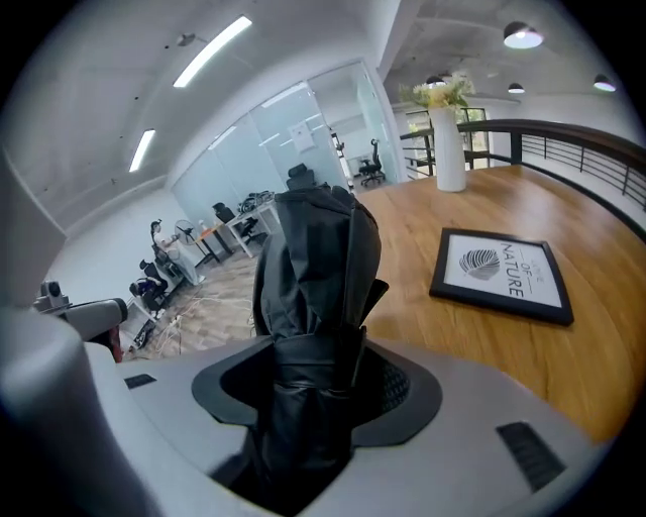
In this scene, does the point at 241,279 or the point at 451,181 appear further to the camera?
the point at 241,279

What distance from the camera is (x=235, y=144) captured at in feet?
7.518

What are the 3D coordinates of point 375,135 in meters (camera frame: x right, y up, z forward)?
(1.171, 2.719, 2.727)

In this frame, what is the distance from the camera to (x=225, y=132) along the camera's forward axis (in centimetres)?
214.3

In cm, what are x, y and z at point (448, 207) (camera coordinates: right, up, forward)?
(32.2, 13.3, 31.6)

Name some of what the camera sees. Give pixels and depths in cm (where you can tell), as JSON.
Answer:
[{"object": "umbrella", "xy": [318, 263]}, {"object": "table", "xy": [454, 332], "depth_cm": 13.7}]

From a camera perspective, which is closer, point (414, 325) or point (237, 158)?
point (414, 325)

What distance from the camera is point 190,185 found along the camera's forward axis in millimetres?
2877

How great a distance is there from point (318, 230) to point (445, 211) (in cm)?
40.2

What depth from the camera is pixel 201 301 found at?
217.5cm

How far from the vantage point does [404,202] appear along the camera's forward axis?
42.9cm

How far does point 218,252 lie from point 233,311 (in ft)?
10.147

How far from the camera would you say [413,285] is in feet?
0.701

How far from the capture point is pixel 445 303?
16.8 cm

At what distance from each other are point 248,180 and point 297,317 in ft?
11.287

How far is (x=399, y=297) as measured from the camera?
0.210 meters

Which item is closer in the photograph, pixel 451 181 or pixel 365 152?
pixel 451 181

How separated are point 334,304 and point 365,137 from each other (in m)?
5.702
